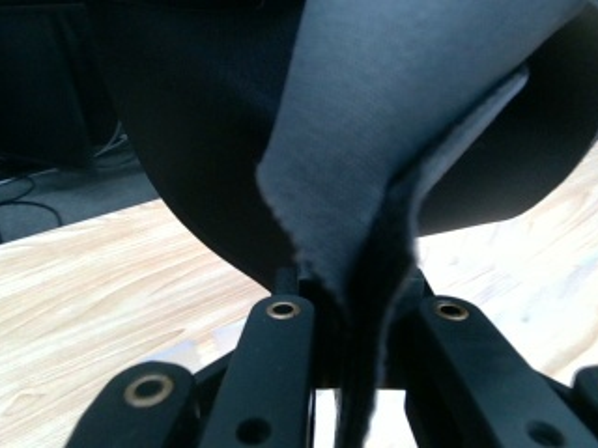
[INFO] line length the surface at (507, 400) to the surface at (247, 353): 37 mm
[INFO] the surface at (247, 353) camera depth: 62 mm
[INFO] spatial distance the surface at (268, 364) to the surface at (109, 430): 22 mm
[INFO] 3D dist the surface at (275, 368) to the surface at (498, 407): 30 mm
